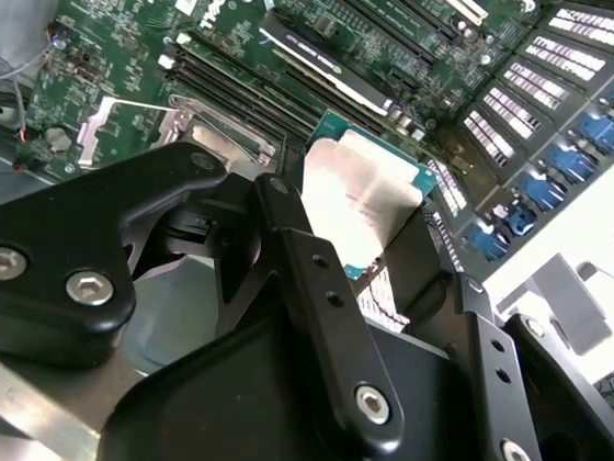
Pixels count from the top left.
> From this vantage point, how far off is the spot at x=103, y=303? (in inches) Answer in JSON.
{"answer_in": 2.6}
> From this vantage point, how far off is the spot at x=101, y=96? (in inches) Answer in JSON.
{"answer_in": 13.0}
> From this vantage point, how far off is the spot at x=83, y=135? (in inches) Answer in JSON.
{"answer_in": 11.4}
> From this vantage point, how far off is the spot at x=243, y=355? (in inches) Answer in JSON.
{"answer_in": 2.8}
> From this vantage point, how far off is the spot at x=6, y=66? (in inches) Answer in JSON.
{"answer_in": 13.2}
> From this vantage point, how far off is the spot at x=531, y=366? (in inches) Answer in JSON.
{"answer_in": 4.1}
